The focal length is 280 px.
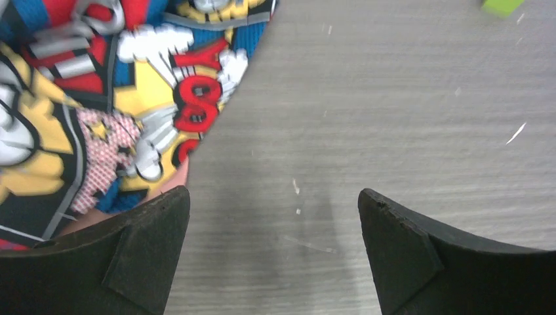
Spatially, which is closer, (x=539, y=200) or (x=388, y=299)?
(x=388, y=299)

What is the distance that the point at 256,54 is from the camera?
0.782ft

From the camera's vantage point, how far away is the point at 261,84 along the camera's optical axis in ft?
0.754

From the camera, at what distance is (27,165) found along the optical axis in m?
0.168

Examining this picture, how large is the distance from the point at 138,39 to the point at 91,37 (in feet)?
0.097

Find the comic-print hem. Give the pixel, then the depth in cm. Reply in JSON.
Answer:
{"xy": [99, 118], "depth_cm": 17.9}

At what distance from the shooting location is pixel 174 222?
126 mm

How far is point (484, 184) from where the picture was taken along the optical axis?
21.3cm

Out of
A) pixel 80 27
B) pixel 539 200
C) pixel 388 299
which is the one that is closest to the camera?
pixel 388 299

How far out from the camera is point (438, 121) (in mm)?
227

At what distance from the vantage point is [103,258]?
75 mm

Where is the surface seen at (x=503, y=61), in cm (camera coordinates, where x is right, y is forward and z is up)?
(20.1, 25.0, 8.7)

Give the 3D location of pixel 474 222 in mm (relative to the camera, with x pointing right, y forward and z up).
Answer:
(142, 203, -45)

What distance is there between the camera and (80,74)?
19.6cm

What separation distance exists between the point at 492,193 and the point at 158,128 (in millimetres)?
252

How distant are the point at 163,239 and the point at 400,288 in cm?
9.1

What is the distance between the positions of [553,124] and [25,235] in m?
0.375

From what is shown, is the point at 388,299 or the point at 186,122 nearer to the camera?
the point at 388,299
